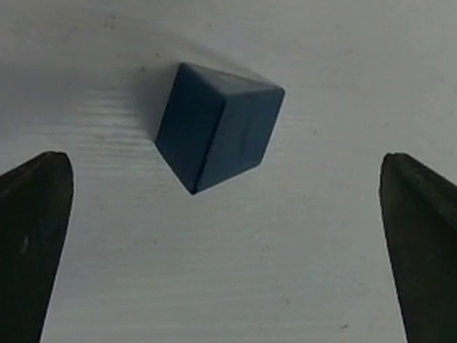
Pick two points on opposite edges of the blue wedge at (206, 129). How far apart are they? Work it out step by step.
Real size ≈ 3.7 cm
Opposite edges: (163, 115), (266, 150)
Size in the image = √((266 − 163)² + (150 − 115)²) = 109 px
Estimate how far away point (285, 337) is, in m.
0.260
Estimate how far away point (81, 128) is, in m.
0.200
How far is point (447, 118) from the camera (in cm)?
25.9
